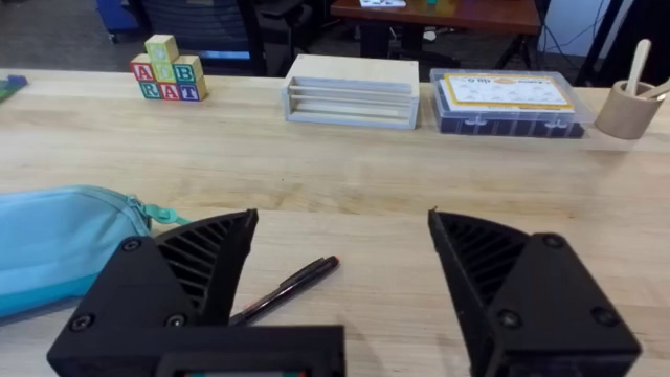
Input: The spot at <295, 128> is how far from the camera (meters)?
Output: Roughly 0.530 m.
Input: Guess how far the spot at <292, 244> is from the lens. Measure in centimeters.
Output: Estimated at 37.1 cm.
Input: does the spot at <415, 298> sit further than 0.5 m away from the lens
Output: Nope.
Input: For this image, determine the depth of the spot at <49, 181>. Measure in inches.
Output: About 17.3 in.
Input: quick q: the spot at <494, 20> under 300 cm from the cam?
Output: Yep.
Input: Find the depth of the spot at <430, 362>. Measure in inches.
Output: It's 11.2 in away.
